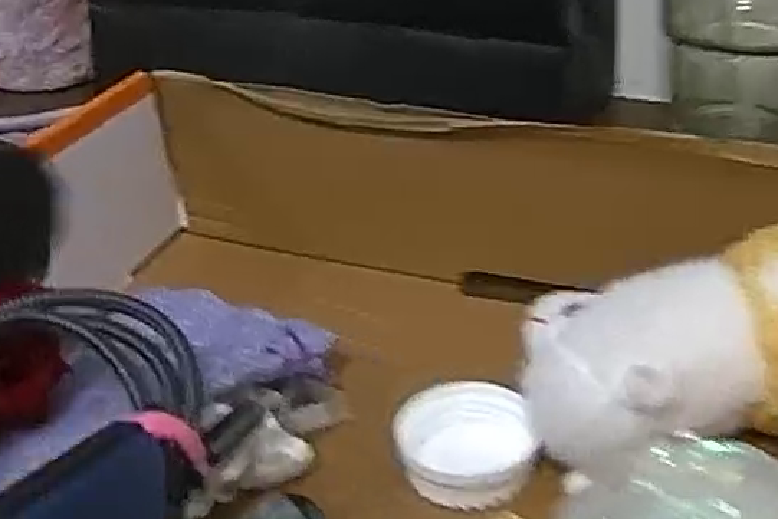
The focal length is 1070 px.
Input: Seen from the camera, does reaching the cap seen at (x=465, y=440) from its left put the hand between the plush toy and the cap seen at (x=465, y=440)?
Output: No.
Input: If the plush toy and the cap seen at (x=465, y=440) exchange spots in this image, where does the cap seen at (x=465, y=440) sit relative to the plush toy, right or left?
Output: Right.
